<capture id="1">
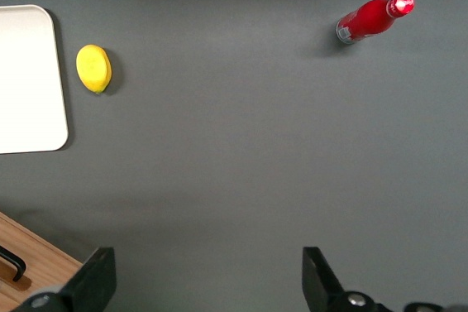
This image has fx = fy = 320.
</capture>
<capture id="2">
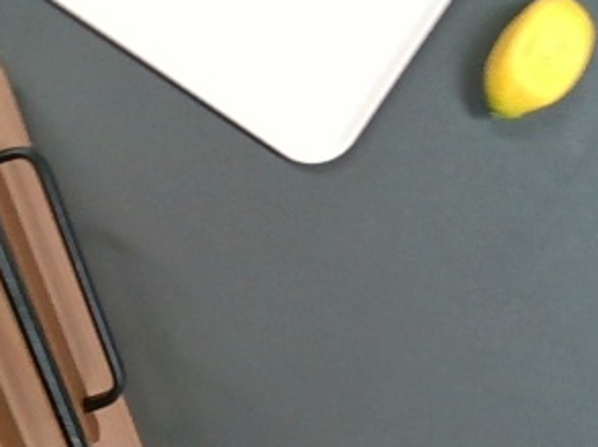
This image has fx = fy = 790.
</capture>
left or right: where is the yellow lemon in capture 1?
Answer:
Left.
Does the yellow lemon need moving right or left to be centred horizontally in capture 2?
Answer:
Left.
